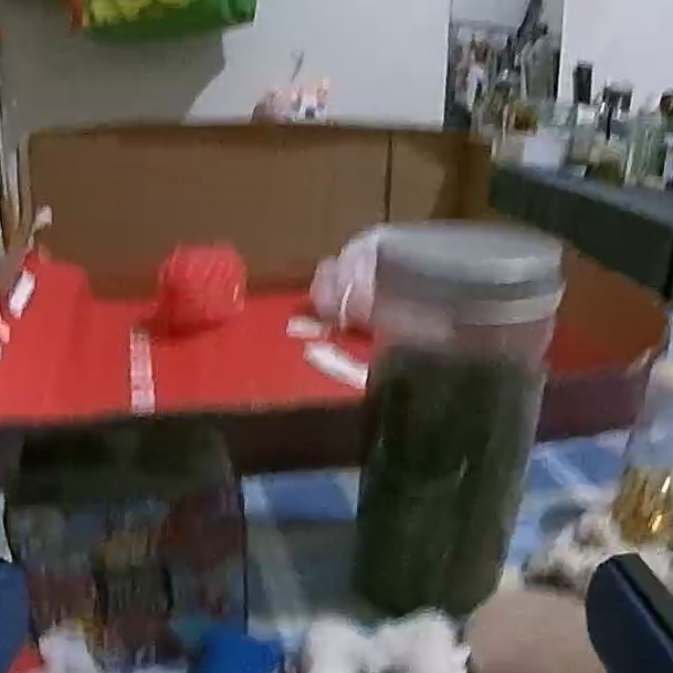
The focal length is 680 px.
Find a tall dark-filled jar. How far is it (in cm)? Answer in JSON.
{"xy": [466, 301], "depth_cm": 17.8}
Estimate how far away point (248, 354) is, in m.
0.43
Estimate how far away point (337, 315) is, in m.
0.47
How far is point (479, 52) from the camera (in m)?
1.36
